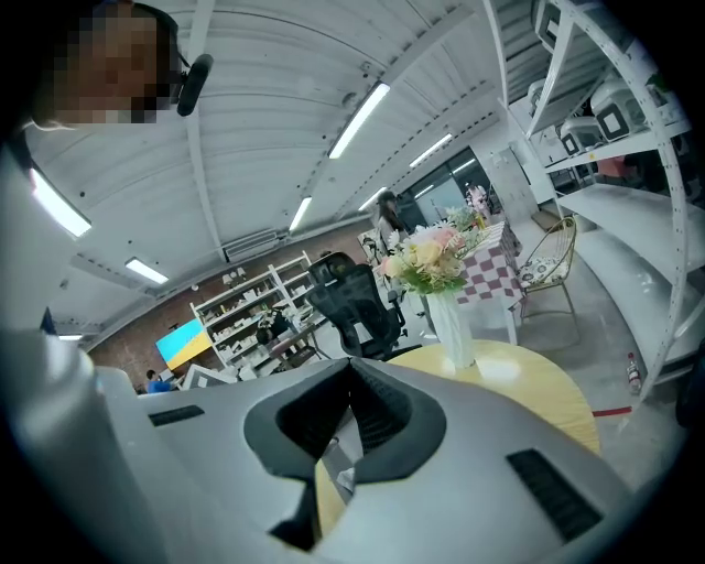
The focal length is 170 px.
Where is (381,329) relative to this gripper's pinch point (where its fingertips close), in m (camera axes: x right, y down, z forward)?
(0.216, 0.326, 1.094)

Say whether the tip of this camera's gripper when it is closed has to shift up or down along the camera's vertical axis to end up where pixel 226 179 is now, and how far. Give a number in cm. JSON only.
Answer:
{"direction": "up", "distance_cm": 143.3}

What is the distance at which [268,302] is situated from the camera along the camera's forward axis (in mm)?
3831

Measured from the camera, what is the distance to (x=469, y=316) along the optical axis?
62.77 inches

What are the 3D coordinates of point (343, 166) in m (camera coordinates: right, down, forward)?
(-0.215, -2.316, 3.075)

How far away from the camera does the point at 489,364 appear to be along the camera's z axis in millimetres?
299

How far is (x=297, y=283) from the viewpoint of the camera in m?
4.288

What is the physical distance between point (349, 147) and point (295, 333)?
10.325 ft

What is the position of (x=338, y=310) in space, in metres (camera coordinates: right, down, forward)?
(-0.108, 0.228, 1.200)

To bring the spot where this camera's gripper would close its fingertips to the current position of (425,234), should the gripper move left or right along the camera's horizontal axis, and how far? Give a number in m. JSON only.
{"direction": "right", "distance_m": 0.135}

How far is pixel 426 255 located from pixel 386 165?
454.0 centimetres

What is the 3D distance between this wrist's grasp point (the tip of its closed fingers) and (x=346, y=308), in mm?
1105

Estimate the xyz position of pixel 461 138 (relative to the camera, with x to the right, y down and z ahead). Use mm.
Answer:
(2912, -3815, 3250)

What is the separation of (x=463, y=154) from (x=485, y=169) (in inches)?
29.53

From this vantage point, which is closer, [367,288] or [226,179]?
[367,288]

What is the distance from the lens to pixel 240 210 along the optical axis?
2.603 meters

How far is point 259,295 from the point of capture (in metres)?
3.720

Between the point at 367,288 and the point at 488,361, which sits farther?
the point at 367,288

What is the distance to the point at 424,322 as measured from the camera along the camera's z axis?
6.467 ft

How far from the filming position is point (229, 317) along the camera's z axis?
10.701ft

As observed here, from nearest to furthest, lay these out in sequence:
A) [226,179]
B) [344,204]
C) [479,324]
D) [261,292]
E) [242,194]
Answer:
[479,324], [226,179], [242,194], [261,292], [344,204]

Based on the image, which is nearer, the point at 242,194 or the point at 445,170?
the point at 242,194

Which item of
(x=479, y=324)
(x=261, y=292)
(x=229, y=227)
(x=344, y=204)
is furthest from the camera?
(x=344, y=204)

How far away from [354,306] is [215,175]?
241.2 cm

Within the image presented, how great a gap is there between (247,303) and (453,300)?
4.187 metres

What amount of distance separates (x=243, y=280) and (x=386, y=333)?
12.183ft

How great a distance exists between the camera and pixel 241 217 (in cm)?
279.7
